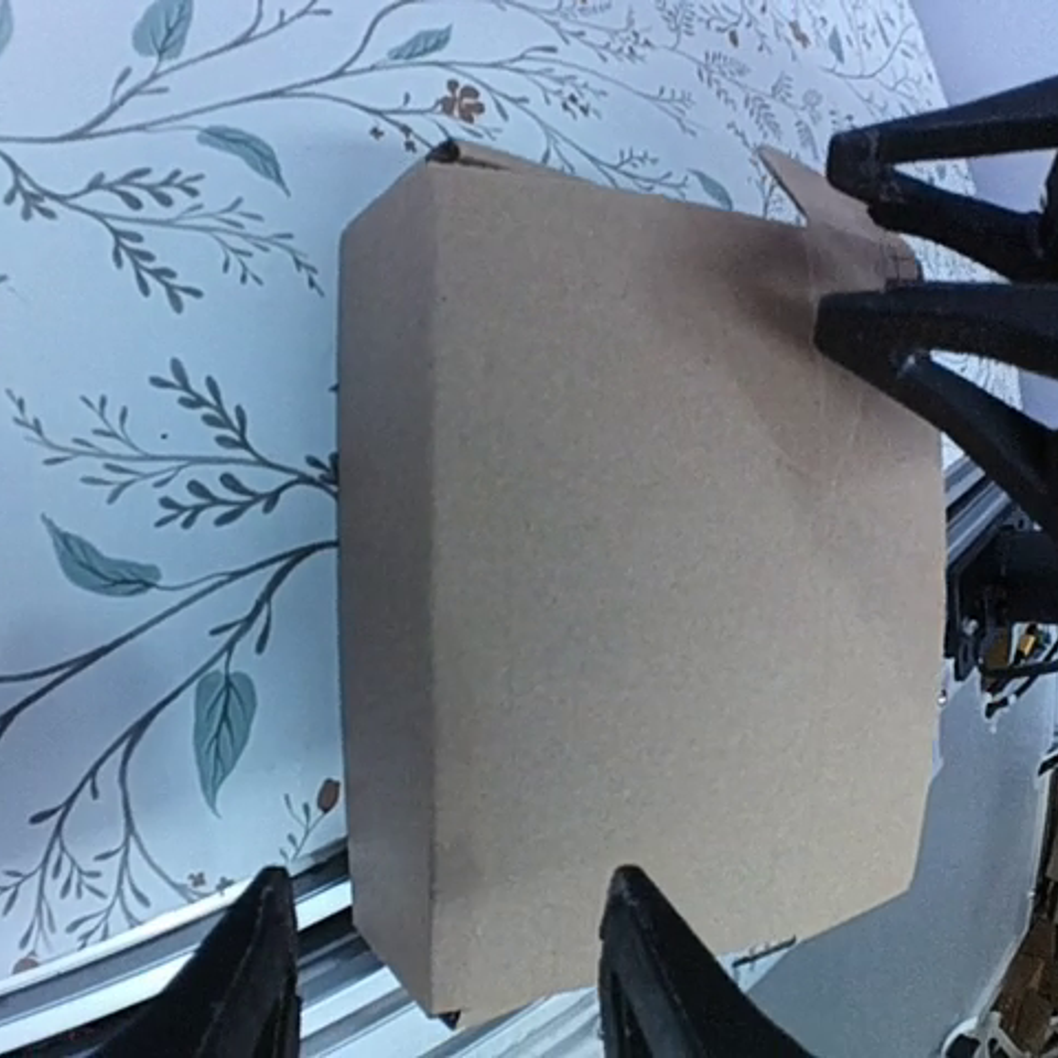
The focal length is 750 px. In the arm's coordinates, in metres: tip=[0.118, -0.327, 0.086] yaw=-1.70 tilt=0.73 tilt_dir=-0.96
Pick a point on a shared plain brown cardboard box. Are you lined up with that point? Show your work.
Shared plain brown cardboard box: at (644, 549)
Where the gripper would land if lowered straight down: (249, 753)
Error right in the picture ≈ 0.058 m
Error up in the picture ≈ 0.049 m
Picture right, in the arm's axes = (cos(yaw), sin(yaw)) = (cos(-1.70), sin(-1.70)) = (-0.129, -0.992)
Picture up, in the arm's axes = (-sin(yaw), cos(yaw)) = (0.992, -0.129)
Move = error right · picture right + error up · picture up = 0.058 · (-0.129, -0.992) + 0.049 · (0.992, -0.129) = (0.041, -0.064) m
Target = tip + move = (0.118, -0.327) + (0.041, -0.064) = (0.159, -0.391) m
Length of the move = √(0.041² + (-0.064)²) = 0.076 m
Lined up (within 0.02 m)? 0.076 ≥ 0.02, so no
